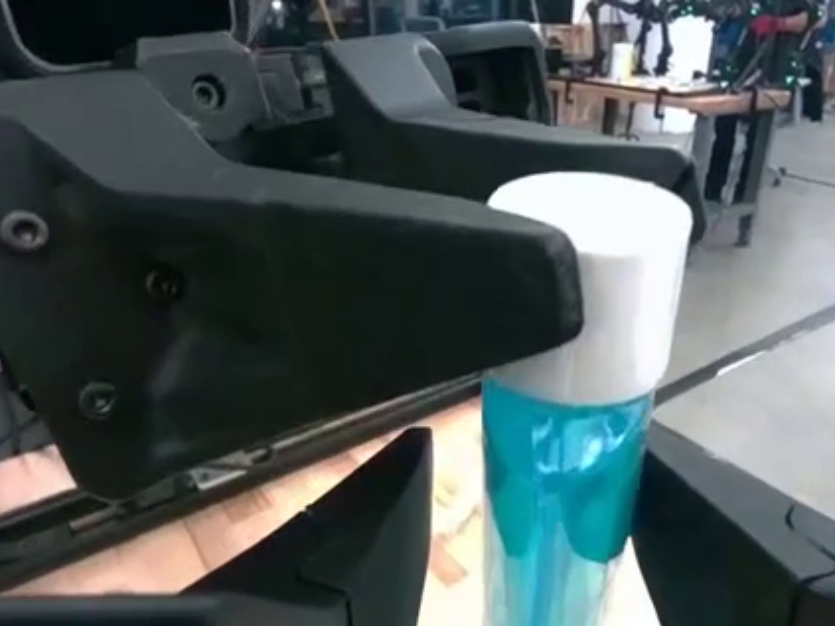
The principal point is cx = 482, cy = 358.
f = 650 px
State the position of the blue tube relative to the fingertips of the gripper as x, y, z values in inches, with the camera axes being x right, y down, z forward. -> (0.0, -0.3, -1.3)
